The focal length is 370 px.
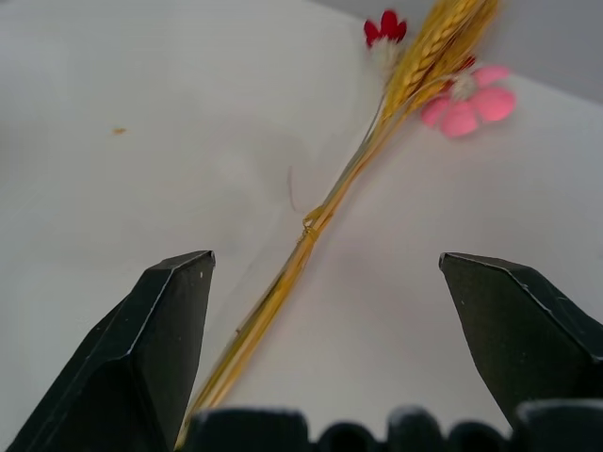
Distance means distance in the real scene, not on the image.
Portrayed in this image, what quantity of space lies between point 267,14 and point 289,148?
9.8 centimetres

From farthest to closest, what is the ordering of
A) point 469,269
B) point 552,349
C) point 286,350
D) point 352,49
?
1. point 352,49
2. point 286,350
3. point 469,269
4. point 552,349

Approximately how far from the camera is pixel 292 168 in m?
0.212

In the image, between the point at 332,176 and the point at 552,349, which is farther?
the point at 332,176

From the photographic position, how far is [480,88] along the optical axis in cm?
22.0

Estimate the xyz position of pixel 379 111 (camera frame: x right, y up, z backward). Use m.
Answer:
(0.050, 0.069, -0.226)

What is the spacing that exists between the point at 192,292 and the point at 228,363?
0.361 feet

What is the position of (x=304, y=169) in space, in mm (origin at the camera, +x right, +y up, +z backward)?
(5, 32, -213)

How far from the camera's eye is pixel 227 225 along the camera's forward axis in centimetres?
20.0

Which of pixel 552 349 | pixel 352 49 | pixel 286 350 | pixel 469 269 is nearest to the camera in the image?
pixel 552 349

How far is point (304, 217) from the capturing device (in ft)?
0.669

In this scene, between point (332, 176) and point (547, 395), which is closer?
point (547, 395)

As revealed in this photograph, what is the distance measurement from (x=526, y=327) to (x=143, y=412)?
70 millimetres

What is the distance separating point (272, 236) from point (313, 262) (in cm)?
2.6

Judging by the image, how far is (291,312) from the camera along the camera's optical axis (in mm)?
191

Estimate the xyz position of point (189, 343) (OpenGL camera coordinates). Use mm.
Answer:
(-23, -26, -81)

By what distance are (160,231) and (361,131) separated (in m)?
0.129

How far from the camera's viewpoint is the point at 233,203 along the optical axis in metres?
0.204

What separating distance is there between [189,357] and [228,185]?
136mm

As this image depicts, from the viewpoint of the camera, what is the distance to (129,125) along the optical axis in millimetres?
212

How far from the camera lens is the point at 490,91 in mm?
220

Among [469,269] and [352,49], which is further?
[352,49]

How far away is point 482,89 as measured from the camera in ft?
0.722
